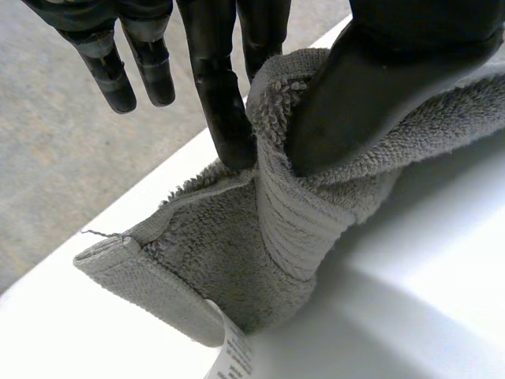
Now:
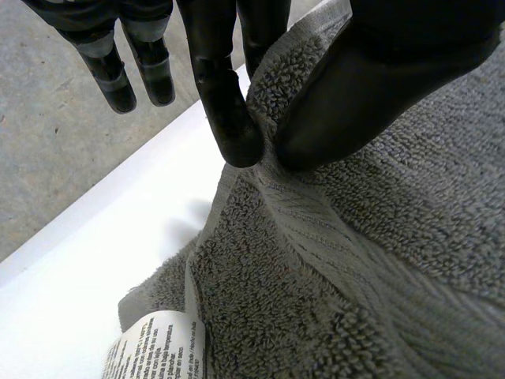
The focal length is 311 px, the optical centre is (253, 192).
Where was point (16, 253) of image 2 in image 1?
[75, 236]
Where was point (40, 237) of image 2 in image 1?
[93, 224]
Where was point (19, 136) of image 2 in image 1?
[81, 148]
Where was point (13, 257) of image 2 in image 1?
[73, 238]
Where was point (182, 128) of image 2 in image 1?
[203, 142]
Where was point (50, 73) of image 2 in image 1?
[105, 100]
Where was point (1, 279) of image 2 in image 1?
[67, 253]
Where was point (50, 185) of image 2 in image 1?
[100, 185]
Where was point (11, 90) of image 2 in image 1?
[77, 113]
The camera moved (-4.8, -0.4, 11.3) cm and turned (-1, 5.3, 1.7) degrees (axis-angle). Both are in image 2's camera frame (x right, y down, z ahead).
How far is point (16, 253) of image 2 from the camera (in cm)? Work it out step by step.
Same point in image 1: (75, 236)
Lens distortion: small
Corrected for the turn = (75, 236) rotated by (1, -5.3, -1.7) degrees = (37, 239)
Shift in x = 37 − 16 = 21 px
Pixels from centre = 37 − 253 = -216 px
Depth = (focal length × move right − pixels from centre × move ahead) ÷ shift = (311 × (-4.8) − (-216) × 11.3) ÷ 21 = (-1492.8 − (-2440.8)) ÷ 21 = 948 ÷ 21 = 45.1 cm
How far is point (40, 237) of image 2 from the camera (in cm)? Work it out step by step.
Same point in image 1: (93, 224)
Lens distortion: small
Corrected for the turn = (93, 224) rotated by (1, -5.3, -1.7) degrees = (56, 226)
Shift in x = 56 − 40 = 16 px
Pixels from centre = 56 − 253 = -197 px
Depth = (focal length × move right − pixels from centre × move ahead) ÷ shift = (311 × (-4.8) − (-197) × 11.3) ÷ 16 = (-1492.8 − (-2226.1)) ÷ 16 = 733.3 ÷ 16 = 45.8 cm
